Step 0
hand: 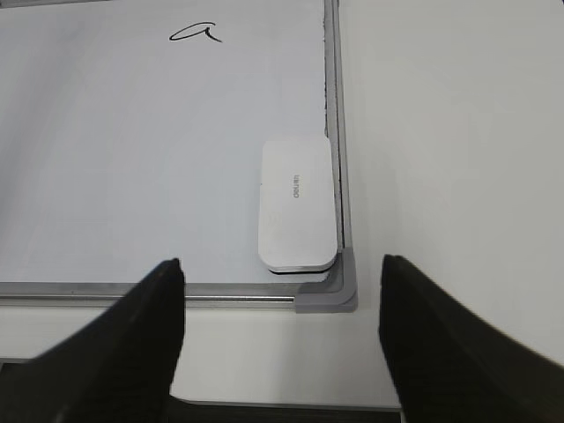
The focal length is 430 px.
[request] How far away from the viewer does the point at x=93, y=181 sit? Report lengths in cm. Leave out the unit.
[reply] 42.6
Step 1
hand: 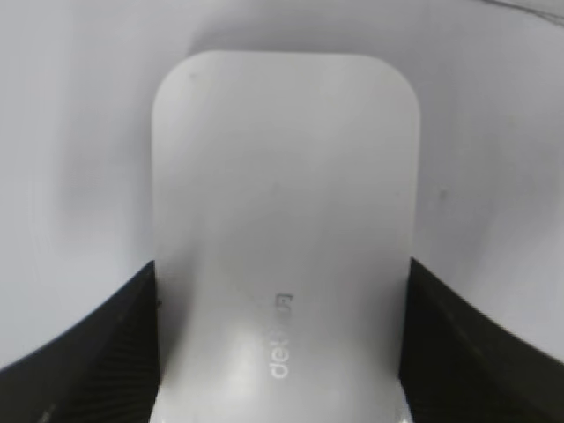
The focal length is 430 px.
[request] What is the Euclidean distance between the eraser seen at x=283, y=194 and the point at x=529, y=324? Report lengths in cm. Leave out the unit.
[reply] 11.6
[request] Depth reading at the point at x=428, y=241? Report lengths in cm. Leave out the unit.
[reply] 14.7
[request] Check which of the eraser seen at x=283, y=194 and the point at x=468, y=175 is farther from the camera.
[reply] point at x=468, y=175
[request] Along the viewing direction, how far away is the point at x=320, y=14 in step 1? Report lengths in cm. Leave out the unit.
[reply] 12.7
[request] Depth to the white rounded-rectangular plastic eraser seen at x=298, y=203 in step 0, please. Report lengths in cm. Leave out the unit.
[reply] 36.1
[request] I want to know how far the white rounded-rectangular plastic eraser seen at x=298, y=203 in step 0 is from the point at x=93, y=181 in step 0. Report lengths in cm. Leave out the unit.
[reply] 20.9
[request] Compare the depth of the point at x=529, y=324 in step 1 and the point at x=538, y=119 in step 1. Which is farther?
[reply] point at x=529, y=324 in step 1
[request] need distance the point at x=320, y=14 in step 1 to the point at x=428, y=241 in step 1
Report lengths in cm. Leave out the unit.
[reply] 8.1
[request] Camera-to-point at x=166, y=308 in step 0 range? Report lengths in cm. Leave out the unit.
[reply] 10.1
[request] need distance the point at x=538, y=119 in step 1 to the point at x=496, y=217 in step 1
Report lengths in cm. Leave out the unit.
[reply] 3.4
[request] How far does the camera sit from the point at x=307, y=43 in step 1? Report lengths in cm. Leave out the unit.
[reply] 12.9
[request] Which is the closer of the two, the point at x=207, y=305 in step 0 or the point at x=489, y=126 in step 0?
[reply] point at x=207, y=305 in step 0
